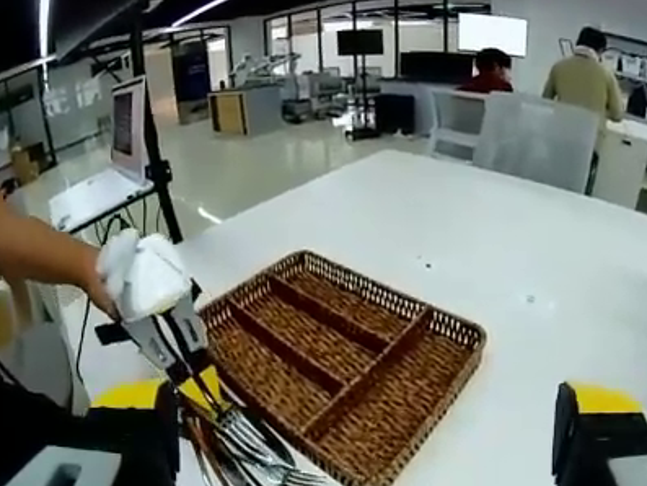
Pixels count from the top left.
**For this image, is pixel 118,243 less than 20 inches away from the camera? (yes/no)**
yes

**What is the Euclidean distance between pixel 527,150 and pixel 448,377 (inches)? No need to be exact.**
From pixel 527,150 to pixel 448,377 it is 39 inches.

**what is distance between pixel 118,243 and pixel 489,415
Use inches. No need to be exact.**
Pixel 118,243 and pixel 489,415 sit about 17 inches from each other.

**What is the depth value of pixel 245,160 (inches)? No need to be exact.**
Looking through the camera, pixel 245,160 is about 167 inches away.

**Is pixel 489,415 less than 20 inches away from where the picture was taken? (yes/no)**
yes

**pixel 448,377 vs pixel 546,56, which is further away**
Seen from the camera, of pixel 448,377 and pixel 546,56 the further one is pixel 546,56.

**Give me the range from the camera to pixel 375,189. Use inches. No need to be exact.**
Pixel 375,189 has a depth from the camera of 38 inches.

